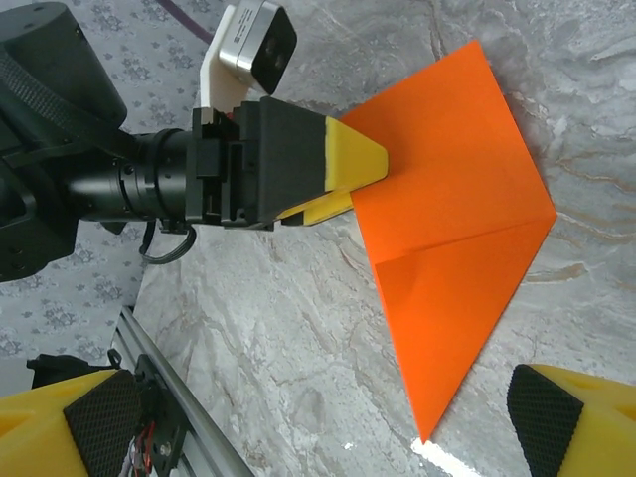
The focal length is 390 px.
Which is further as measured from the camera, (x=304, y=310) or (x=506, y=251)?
(x=304, y=310)

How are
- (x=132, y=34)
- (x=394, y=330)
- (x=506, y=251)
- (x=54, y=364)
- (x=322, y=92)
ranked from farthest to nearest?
(x=132, y=34), (x=54, y=364), (x=322, y=92), (x=394, y=330), (x=506, y=251)

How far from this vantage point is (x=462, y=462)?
181 millimetres

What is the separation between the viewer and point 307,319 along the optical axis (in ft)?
0.975

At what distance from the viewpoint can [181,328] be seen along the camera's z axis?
0.487 metres

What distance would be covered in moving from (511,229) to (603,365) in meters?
0.066

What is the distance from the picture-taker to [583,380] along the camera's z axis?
79 millimetres

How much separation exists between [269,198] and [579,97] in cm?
15.3

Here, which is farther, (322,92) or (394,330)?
(322,92)

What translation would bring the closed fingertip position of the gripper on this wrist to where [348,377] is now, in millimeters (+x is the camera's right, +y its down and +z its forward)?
(18, 54, 157)

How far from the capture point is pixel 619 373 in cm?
14.5

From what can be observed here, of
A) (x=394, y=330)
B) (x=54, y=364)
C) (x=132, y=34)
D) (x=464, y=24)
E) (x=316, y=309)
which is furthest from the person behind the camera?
(x=132, y=34)

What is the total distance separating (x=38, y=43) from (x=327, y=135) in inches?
5.38

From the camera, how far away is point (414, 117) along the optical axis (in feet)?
0.703

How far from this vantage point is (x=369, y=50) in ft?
1.044

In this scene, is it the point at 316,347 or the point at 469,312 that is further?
the point at 316,347

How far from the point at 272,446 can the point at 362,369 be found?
0.110 meters

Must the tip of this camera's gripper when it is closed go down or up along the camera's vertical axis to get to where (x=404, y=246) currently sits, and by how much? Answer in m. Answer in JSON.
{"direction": "up", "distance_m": 0.031}

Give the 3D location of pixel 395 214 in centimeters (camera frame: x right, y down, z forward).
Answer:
(4.2, -1.4, 21.4)

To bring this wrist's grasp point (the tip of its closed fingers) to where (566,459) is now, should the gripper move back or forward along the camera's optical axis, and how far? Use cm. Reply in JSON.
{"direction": "back", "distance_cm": 2.0}

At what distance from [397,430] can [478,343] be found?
7.0cm

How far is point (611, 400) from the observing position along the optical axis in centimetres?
7.0

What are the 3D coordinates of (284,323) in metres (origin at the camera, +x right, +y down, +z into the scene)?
(-0.028, 0.069, 0.319)

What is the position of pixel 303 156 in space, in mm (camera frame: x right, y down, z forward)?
(-7, -39, 185)

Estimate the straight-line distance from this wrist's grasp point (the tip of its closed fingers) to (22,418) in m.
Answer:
0.060

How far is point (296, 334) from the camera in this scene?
0.993 feet

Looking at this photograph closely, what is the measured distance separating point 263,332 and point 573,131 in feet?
0.875
